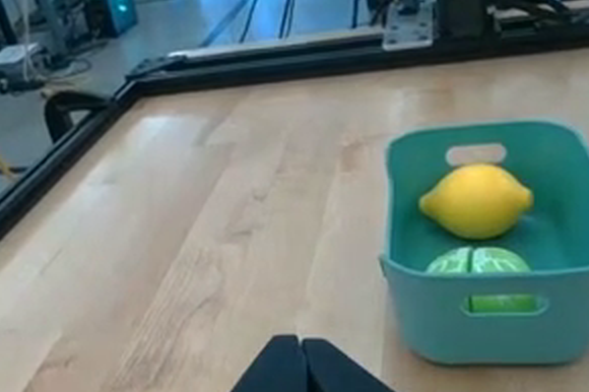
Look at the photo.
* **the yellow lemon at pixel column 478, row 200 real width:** 4 centimetres
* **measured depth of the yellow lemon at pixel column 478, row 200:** 36 centimetres
